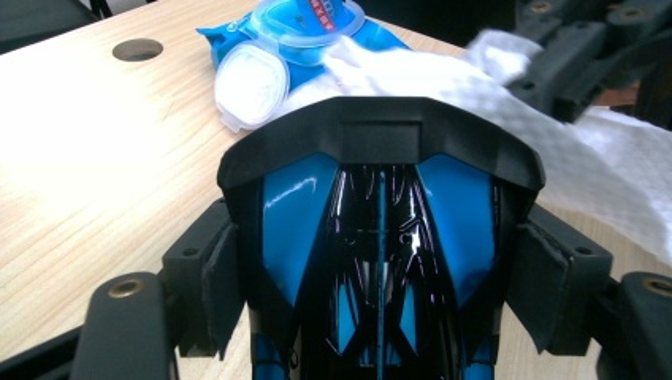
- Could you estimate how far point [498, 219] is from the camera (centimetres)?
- 7 centimetres.
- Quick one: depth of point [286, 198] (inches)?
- 3 inches.
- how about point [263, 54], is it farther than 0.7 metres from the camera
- No.
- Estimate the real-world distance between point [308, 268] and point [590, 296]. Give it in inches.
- 2 inches.
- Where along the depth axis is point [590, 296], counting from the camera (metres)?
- 0.06 metres.
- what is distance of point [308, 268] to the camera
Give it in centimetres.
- 8 centimetres.
